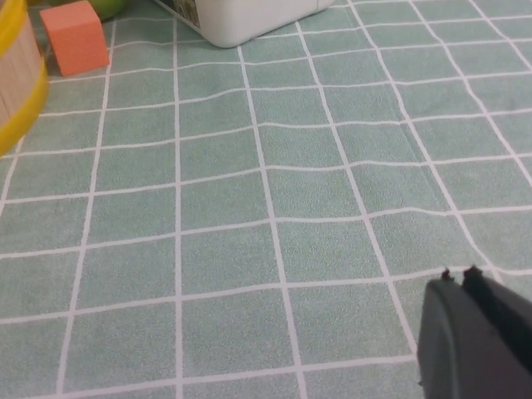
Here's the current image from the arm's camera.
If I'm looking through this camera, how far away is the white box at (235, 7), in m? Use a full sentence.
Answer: The white box at (235, 7) appears at a camera distance of 0.385 m.
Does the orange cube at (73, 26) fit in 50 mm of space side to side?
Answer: Yes.
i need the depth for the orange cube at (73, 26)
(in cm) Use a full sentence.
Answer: In this image, the depth of the orange cube at (73, 26) is roughly 37.6 cm.
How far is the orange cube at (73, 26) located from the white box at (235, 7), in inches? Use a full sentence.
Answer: As the crow flies, the orange cube at (73, 26) to the white box at (235, 7) is 4.3 in.
